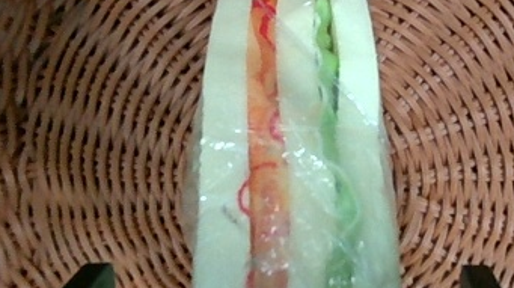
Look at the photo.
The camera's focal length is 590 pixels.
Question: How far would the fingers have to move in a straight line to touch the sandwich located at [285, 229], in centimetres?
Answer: approximately 3.2 cm

